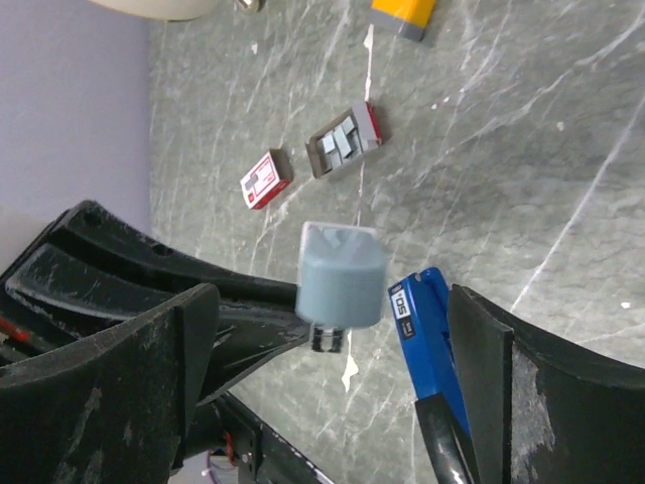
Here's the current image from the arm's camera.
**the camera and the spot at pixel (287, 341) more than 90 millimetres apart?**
yes

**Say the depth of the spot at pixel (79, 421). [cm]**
7.4 centimetres

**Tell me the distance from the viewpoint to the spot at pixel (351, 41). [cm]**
37.3 centimetres

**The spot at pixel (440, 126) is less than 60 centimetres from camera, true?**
yes

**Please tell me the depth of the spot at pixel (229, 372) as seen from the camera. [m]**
0.217 metres

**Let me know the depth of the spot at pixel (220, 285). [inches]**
7.9 inches

